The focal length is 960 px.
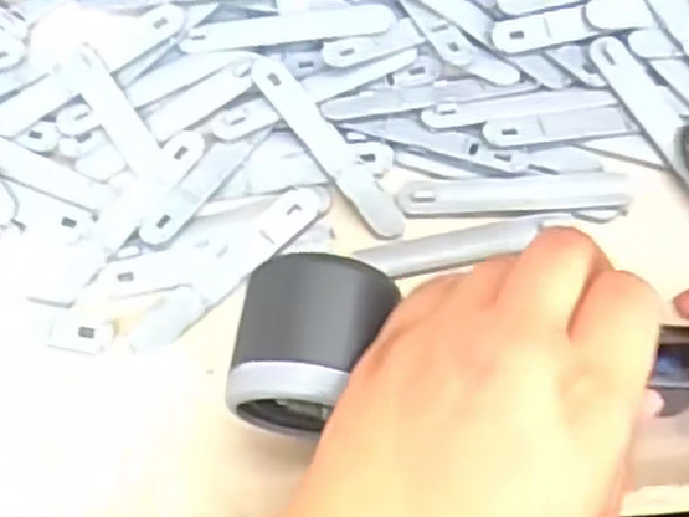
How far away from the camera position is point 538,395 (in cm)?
25.7

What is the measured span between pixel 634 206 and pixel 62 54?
0.826ft

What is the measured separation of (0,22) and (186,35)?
85 mm

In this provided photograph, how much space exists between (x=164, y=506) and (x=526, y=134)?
20.5 cm

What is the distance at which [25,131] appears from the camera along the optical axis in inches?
16.04

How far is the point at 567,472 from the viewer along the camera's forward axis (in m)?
0.256

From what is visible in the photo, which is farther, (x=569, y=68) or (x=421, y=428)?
(x=569, y=68)

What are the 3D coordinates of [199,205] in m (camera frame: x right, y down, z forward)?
(-0.059, -0.022, 0.392)

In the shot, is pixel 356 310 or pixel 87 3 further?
pixel 87 3

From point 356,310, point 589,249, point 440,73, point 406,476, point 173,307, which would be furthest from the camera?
point 440,73

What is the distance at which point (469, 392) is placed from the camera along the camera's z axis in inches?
10.30

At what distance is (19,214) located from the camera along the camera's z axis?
39.4 cm

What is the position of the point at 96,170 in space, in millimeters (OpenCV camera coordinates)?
(-104, -37, 403)

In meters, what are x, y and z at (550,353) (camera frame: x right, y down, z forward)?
(0.056, 0.026, 0.263)

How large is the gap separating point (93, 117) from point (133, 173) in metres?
0.031

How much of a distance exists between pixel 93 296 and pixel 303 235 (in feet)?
0.285

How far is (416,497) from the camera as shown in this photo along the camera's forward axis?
10.10 inches

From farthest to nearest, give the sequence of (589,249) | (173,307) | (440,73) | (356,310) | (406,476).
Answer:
(440,73) > (173,307) > (356,310) > (589,249) > (406,476)

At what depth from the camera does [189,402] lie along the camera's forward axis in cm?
36.2

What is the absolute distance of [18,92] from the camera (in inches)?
16.31

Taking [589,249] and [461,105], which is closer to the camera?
[589,249]

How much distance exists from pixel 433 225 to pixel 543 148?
0.055 m

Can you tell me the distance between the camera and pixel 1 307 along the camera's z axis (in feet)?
1.247
